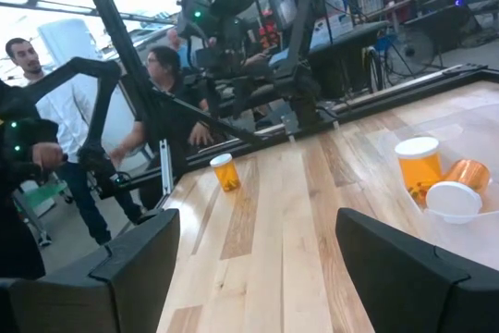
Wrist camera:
the round white cap near (419, 147) left-right offset from the jaws: 202 millimetres right
the round white cap near (419, 147) forward separation from fingertips along the tool axis: 230 millimetres
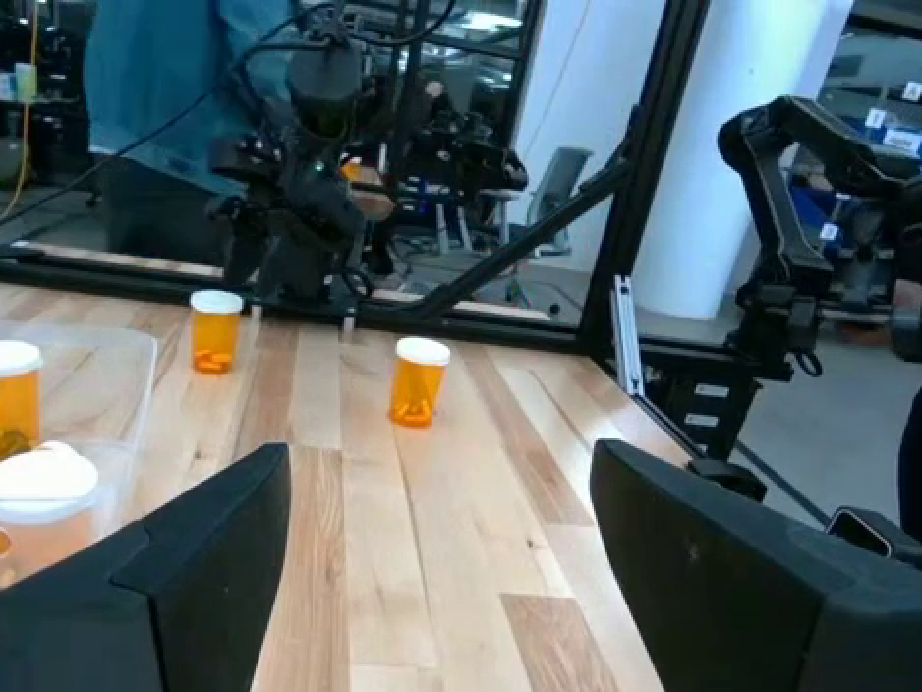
the round white cap near (427, 352) forward separation from fingertips along the tool axis: 413 millimetres
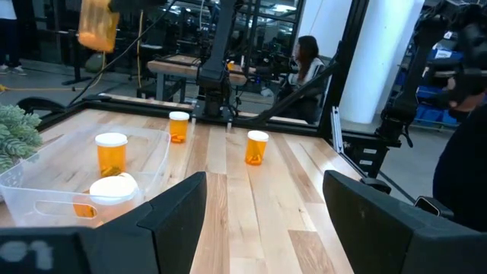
the bottle forward separation from fingertips along the tool axis: 255 millimetres
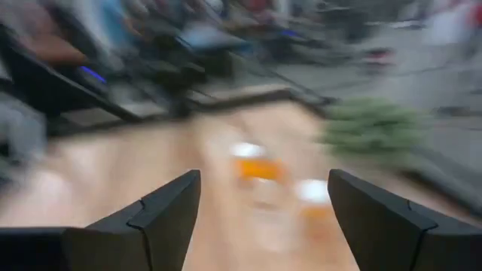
the white cap near (312, 189) forward separation from fingertips along the tool axis: 176 millimetres
